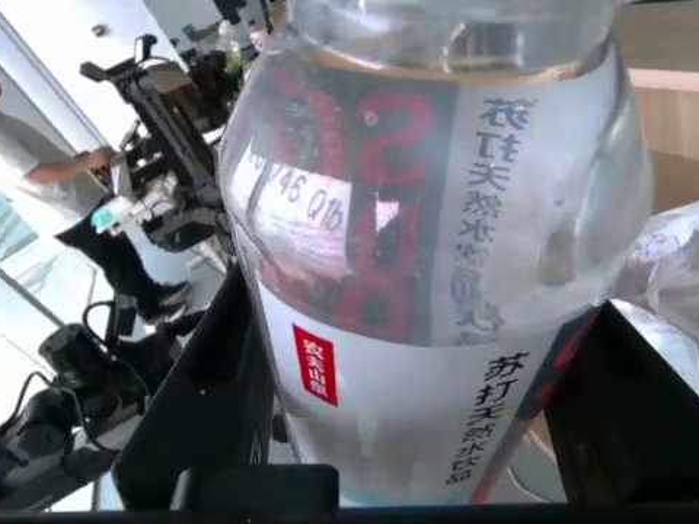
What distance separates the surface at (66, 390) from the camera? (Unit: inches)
Estimated at 24.1 in.
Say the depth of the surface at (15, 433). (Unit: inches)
That's 23.4 in.
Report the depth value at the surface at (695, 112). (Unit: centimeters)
The depth is 76.6 cm.
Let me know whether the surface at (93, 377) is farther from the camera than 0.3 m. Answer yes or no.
Yes.
